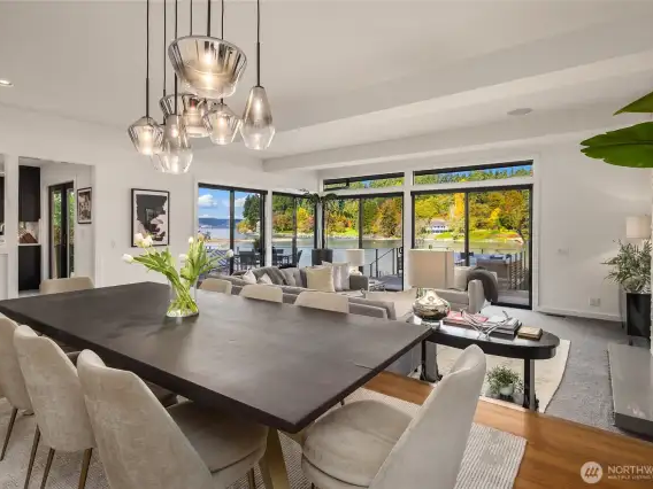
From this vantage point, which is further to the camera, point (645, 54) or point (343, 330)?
point (645, 54)

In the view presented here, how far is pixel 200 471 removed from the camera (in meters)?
1.12

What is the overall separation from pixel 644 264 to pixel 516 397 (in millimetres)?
3129

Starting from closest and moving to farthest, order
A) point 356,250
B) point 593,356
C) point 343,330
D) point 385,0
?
1. point 343,330
2. point 385,0
3. point 593,356
4. point 356,250

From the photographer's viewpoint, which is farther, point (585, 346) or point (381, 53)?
point (585, 346)

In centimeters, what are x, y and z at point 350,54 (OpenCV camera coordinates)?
(20, -163, 316)

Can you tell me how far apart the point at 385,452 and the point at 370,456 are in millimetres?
57

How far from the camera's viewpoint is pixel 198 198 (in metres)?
6.65

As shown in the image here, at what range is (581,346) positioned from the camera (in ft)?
14.5

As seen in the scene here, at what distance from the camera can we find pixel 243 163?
7.35 metres

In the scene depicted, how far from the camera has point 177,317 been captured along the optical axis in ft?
6.82

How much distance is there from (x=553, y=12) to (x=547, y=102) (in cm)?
203

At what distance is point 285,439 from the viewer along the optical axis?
2295 millimetres

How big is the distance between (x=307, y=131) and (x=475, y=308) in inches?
134

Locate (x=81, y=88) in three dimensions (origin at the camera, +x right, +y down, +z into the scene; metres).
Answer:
(-2.60, -1.65, 3.84)

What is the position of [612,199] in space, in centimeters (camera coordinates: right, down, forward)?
(428, -68, 562)

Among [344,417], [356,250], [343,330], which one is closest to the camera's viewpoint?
[344,417]

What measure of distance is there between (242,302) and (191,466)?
1465mm

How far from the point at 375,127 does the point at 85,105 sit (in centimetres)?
373

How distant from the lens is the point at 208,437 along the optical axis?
134 cm

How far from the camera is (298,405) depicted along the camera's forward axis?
3.42 feet

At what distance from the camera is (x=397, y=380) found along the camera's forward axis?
2.97m
